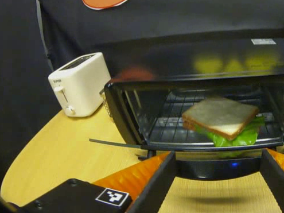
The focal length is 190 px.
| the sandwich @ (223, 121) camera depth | 10.3 inches. |
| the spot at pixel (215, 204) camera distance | 8.8 inches. |
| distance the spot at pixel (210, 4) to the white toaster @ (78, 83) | 18.7 inches. |
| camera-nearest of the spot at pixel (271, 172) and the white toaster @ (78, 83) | The spot at pixel (271, 172). |
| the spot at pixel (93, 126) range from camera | 19.5 inches. |
